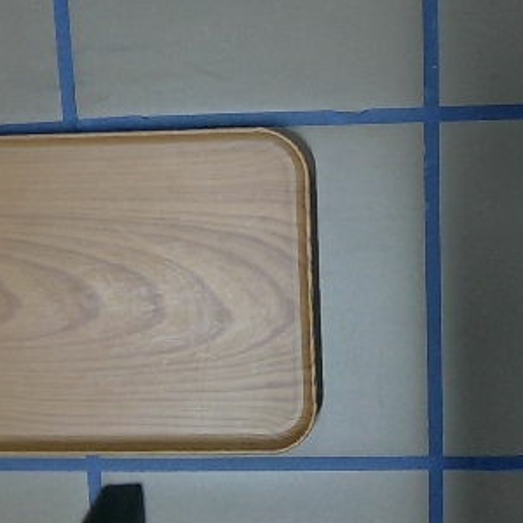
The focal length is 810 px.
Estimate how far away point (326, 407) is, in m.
0.557
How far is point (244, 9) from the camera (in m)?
0.528
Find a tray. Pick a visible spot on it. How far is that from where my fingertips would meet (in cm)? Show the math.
Where the fingertips would meet: at (386, 499), depth ~ 16.0 cm
Tray: at (95, 295), depth ~ 55.5 cm
Ahead = object depth - fingertip depth = 55.5 - 16.0 = 39.5 cm
Right of the fingertips ~ -17.1 cm
Down from the fingertips ~ 0.3 cm
Total distance = sqrt(ahead**2 + right**2 + down**2) = sqrt(39.5**2 + (-17.1)**2 + 0.3**2) = 43.0 cm
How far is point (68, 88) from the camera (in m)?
0.541
